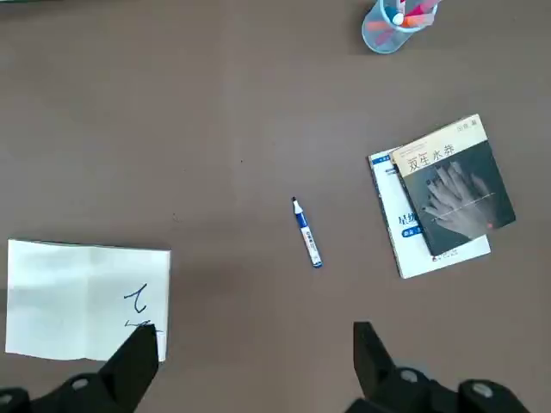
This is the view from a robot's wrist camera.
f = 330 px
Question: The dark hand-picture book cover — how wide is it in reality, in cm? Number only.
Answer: 16.4

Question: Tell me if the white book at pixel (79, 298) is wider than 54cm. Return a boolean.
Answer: false

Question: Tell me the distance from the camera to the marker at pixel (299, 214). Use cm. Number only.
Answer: 60.9

